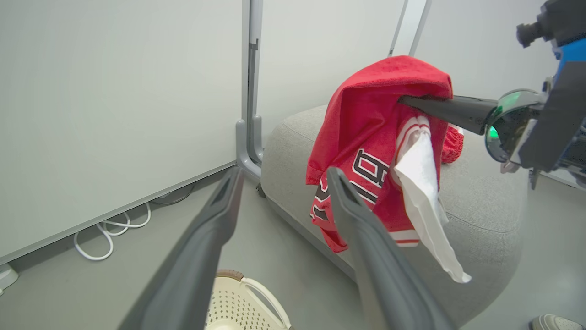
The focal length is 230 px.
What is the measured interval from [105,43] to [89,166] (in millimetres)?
275

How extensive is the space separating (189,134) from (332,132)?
1.861ft

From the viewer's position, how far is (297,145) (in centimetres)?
52.3

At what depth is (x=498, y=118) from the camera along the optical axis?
0.15m

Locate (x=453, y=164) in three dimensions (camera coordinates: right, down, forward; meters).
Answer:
(0.307, 0.013, 0.419)

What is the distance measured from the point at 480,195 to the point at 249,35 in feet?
2.29

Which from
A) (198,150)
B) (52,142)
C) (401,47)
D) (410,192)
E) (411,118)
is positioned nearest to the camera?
(410,192)

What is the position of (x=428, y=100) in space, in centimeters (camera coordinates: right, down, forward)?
(11.6, -4.9, 18.7)

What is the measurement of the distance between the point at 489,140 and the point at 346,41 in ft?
3.37

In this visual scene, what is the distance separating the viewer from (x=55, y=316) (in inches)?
16.83

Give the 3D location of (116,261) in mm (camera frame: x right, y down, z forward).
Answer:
(-444, 264, 550)

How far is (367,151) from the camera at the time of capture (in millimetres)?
213

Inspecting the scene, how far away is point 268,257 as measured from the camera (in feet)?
2.01

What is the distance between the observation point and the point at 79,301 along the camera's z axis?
460 mm

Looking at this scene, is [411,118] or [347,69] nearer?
[411,118]

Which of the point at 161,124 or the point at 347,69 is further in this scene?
the point at 347,69

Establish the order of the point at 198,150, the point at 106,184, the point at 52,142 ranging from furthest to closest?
the point at 198,150 > the point at 106,184 > the point at 52,142

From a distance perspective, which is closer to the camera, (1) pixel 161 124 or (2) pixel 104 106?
(2) pixel 104 106

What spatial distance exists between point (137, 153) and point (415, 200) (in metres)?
0.64

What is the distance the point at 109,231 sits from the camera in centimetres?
61.2

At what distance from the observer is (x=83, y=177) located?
503mm

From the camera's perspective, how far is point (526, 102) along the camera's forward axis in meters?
0.14

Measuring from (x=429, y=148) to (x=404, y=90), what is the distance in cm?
5.4
